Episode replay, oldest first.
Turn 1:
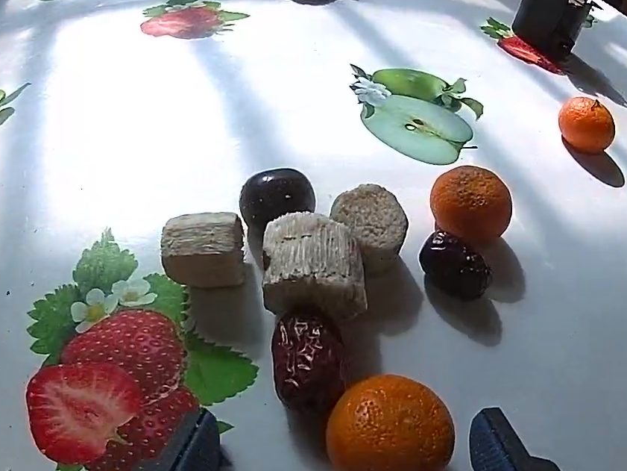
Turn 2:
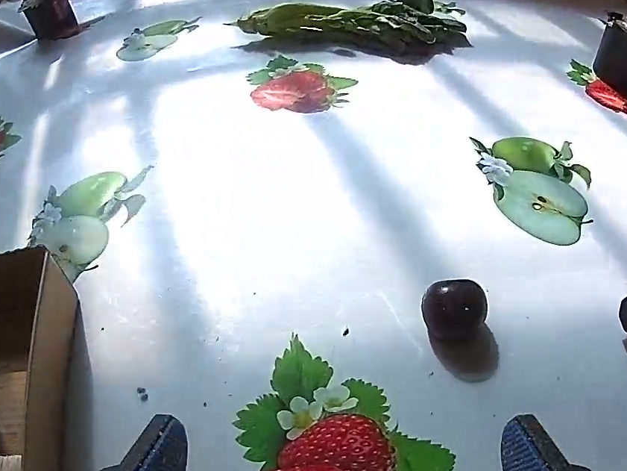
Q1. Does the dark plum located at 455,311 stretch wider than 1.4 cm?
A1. yes

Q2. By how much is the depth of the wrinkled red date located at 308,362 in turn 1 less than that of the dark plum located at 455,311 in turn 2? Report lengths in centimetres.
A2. 5.4

